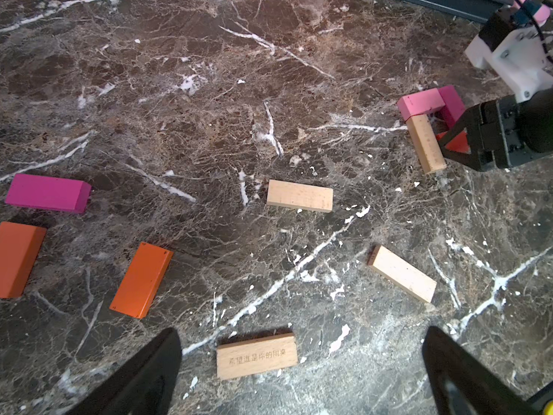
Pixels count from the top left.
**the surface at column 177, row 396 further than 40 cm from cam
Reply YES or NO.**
NO

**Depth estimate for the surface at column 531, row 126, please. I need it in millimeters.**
216 mm

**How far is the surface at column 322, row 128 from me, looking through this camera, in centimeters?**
32.1 cm

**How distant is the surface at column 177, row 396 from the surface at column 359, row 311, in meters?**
0.192 m

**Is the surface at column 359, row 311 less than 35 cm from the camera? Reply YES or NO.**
YES

